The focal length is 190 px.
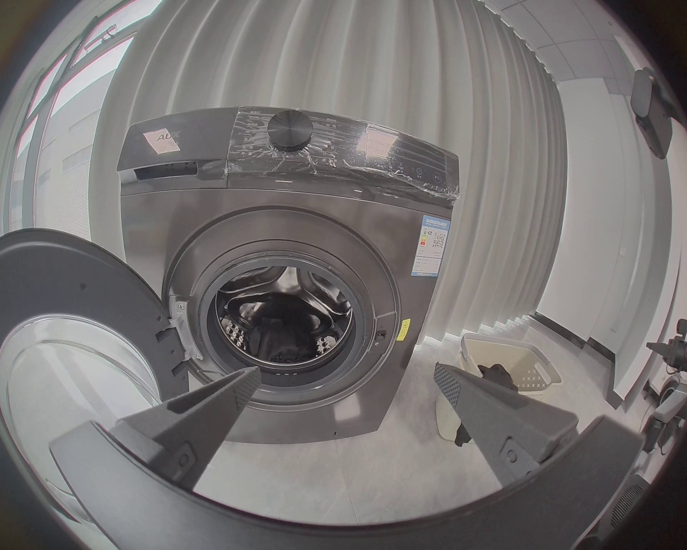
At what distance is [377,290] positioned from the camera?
1.085ft

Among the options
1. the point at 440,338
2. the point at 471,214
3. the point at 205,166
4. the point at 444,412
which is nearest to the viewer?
the point at 205,166

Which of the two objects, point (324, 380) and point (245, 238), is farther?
point (324, 380)

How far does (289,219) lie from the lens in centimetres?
25.5

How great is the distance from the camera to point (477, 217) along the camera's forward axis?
0.830 meters

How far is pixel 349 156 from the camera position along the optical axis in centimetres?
23.1

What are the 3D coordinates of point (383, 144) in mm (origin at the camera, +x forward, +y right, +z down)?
(239, 60, -194)

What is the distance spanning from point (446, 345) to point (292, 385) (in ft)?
3.458

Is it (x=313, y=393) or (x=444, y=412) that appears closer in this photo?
(x=313, y=393)

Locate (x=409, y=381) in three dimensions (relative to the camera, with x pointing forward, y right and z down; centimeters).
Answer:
(78.4, 31.9, 51.3)

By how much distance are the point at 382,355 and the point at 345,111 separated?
81.6cm

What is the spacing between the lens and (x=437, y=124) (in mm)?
594

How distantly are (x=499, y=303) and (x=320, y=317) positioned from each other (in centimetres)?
139.9

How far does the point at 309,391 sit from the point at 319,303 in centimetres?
31.5

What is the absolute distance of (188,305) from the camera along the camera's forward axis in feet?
0.857

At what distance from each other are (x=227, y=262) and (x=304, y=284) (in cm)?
35.3

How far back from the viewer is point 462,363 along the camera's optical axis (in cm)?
51.4

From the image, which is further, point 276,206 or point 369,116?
point 369,116

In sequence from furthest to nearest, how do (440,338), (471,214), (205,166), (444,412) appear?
1. (440,338)
2. (471,214)
3. (444,412)
4. (205,166)

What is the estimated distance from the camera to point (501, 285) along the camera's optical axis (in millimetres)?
1135

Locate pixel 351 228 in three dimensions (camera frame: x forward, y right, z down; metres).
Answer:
(0.275, 0.013, -0.069)

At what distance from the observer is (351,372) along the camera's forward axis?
394 millimetres

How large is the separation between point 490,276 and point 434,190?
45.67 inches
